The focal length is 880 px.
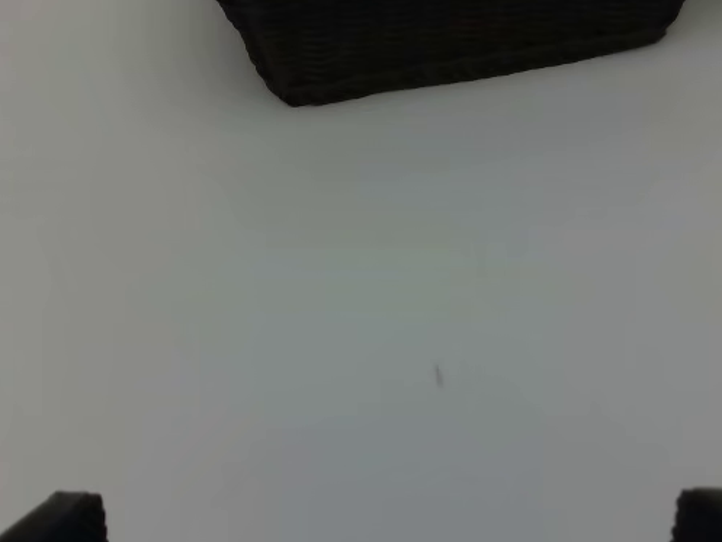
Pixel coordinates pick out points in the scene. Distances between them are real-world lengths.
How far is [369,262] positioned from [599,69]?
0.631 feet

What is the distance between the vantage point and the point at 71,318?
0.429 metres

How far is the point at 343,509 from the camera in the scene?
36.3 centimetres

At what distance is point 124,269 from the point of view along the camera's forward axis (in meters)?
0.447

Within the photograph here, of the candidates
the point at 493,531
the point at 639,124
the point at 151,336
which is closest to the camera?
the point at 493,531

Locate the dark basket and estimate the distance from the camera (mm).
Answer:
(459, 25), 477 mm

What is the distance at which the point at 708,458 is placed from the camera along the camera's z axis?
0.369 metres

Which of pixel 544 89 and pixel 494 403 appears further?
pixel 544 89

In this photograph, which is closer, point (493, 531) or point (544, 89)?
point (493, 531)

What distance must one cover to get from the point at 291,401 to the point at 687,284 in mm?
199

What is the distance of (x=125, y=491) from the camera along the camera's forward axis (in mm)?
373

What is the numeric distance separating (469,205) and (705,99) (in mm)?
155

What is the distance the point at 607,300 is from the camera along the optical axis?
16.65 inches

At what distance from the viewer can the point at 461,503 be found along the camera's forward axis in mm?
362

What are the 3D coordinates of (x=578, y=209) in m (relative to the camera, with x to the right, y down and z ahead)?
(0.113, -0.031, 0.458)

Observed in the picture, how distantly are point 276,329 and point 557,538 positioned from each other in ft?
0.523

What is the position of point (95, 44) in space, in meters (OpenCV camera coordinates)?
(-0.163, -0.139, 0.552)

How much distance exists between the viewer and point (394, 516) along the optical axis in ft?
1.181
